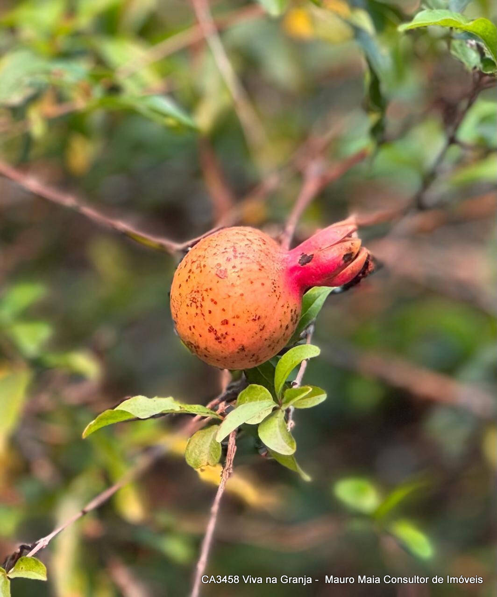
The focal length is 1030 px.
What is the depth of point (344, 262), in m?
0.36
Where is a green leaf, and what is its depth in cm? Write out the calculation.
Pixel: (145, 411)
Edge pixels: (88, 423), (215, 413)
Apparent size = sqrt((215 - 88)^2 + (423 - 413)^2) = 127 px
True size ≈ 4.4 cm
Distance = focal length * true size / apparent size = 1030 * 4.4 / 127 = 35.7 cm
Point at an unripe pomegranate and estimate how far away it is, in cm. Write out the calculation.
Pixel: (256, 290)
Edge pixels: (176, 328), (358, 240)
Apparent size = sqrt((358 - 176)^2 + (328 - 240)^2) = 202 px
True size ≈ 7.0 cm
Distance = focal length * true size / apparent size = 1030 * 7.0 / 202 = 35.7 cm
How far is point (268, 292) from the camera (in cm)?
35.0
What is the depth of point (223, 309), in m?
0.35
